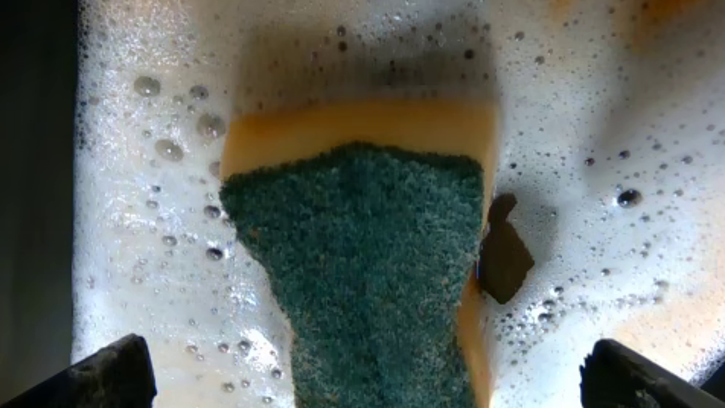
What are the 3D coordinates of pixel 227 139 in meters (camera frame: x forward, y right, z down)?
(0.106, -0.029, -0.014)

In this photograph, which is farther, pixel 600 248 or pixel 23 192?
pixel 600 248

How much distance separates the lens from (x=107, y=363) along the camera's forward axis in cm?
8.2

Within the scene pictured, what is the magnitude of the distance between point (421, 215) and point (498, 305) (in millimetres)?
59

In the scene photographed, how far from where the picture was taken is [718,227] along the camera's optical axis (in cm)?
11.5

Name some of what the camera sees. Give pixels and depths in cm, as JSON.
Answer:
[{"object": "sponge", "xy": [357, 258], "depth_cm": 9.4}]

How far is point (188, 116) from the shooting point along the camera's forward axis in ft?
0.354

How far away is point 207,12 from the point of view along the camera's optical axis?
95mm

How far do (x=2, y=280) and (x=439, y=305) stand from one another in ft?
0.301

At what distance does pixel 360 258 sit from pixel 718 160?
8.2 centimetres

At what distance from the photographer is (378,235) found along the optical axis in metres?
0.090

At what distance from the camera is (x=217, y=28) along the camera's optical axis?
0.097 m

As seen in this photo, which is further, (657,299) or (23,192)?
(657,299)

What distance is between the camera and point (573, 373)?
14.6 centimetres

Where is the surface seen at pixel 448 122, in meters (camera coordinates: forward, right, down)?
(0.096, 0.017, -0.016)

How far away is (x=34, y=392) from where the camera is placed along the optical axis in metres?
0.071

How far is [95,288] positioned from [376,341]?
0.084 meters

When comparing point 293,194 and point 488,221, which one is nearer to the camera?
point 293,194
